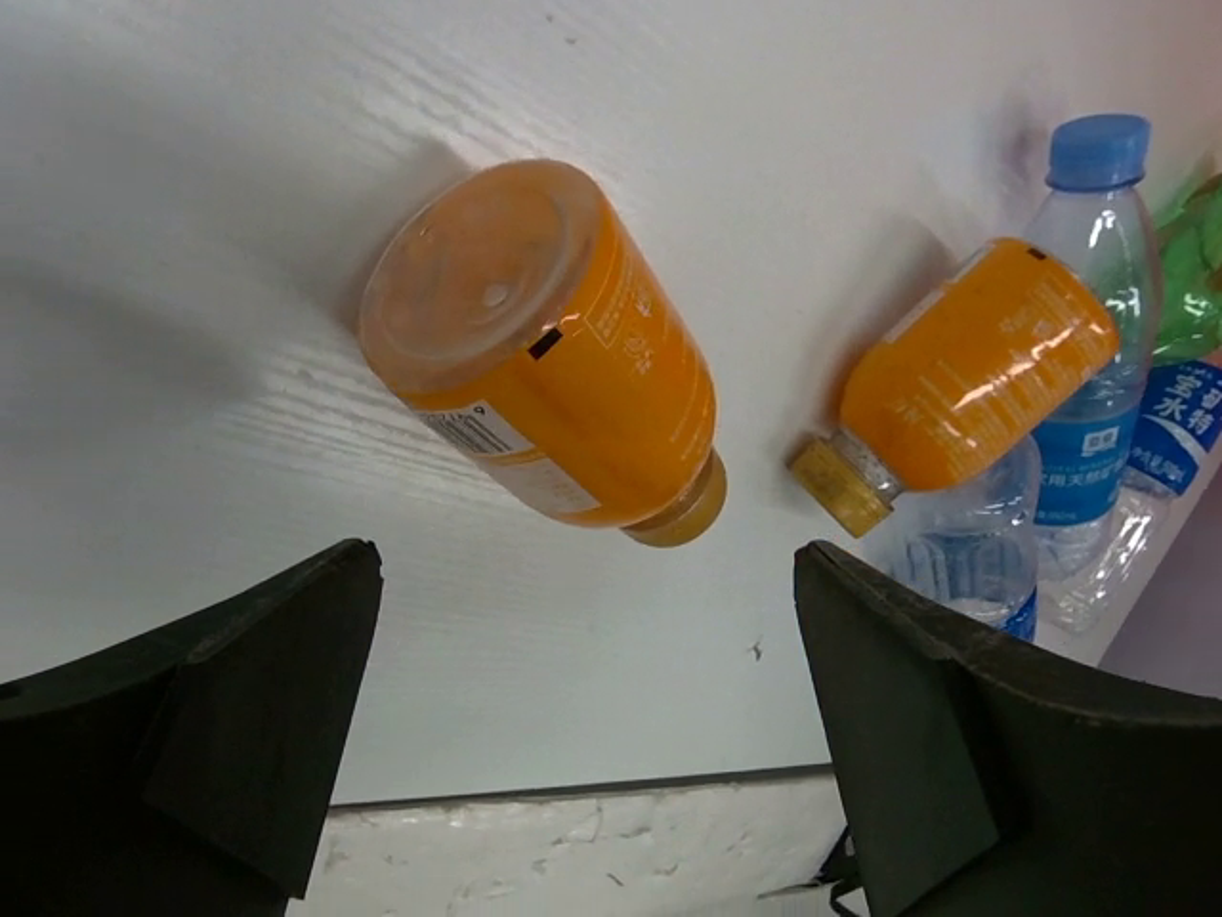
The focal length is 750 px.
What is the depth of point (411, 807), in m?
0.264
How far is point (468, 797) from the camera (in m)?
0.278
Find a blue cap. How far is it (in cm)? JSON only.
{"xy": [1100, 151], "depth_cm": 26.8}
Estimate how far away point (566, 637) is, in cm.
27.0
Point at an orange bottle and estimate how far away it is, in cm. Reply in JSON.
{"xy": [999, 344], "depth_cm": 25.3}
